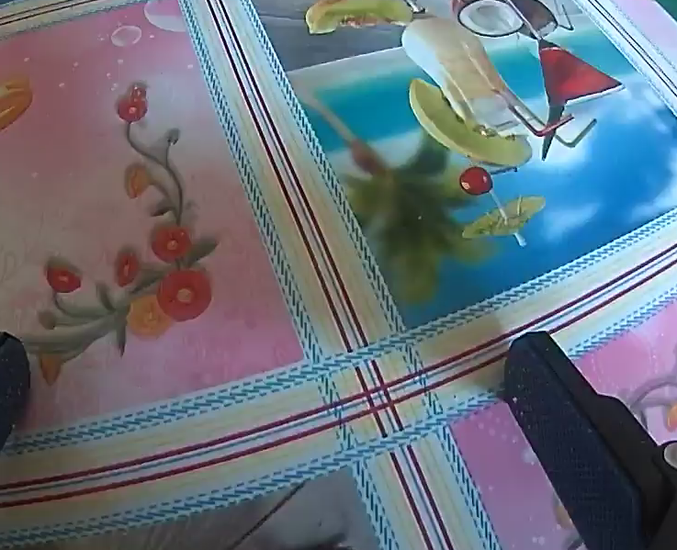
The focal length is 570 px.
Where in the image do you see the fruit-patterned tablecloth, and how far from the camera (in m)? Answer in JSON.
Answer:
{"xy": [54, 140], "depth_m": 0.134}

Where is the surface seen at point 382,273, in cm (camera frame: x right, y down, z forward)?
(1.0, 0.0, 12.8)

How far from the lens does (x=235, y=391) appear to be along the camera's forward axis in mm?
113

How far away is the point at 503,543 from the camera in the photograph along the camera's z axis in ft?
0.34

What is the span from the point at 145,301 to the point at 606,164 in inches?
5.10

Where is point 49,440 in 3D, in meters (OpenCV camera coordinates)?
(-0.057, 0.036, 0.102)

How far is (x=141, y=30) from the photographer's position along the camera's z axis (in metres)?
0.15

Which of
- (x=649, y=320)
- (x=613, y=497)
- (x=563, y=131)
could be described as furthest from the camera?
(x=563, y=131)

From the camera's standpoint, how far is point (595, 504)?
0.262ft

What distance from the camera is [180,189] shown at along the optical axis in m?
0.13

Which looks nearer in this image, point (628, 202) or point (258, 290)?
point (258, 290)

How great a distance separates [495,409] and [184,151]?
0.10m

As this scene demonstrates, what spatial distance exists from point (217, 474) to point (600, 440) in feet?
0.23

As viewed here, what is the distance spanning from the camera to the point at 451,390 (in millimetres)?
118

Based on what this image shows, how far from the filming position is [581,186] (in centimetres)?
14.6

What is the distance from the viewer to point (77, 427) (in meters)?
0.10

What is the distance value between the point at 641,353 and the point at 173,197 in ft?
0.40

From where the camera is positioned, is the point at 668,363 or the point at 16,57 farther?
the point at 16,57
